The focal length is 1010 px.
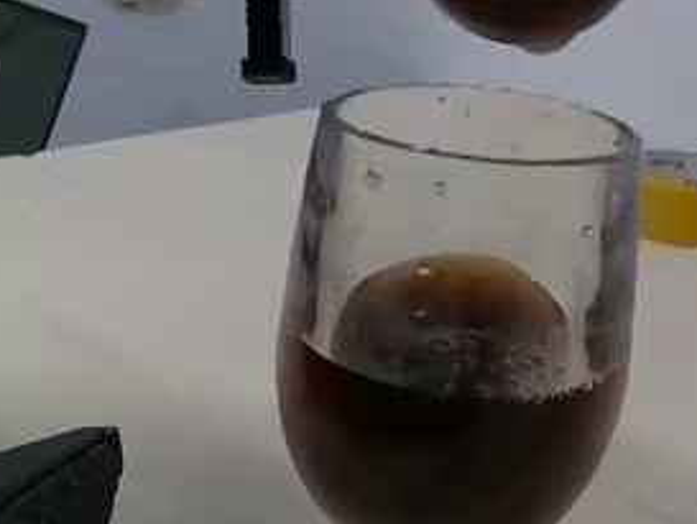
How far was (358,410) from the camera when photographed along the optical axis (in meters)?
0.192

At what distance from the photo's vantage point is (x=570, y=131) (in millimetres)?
205

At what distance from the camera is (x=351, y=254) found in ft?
0.618

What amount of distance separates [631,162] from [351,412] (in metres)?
0.070

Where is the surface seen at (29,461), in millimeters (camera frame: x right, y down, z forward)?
(-27, 17, 85)

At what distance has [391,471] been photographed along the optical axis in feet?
0.629

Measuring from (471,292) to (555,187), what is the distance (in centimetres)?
2.3

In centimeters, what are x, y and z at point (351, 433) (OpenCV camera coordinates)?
(0.1, 3.4, 19.4)

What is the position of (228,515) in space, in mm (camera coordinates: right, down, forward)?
(-43, 90, 353)

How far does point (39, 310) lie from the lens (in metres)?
0.493

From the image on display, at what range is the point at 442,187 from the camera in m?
0.177

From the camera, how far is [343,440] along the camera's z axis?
196 millimetres

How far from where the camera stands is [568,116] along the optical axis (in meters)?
0.207

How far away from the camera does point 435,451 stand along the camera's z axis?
18.8cm
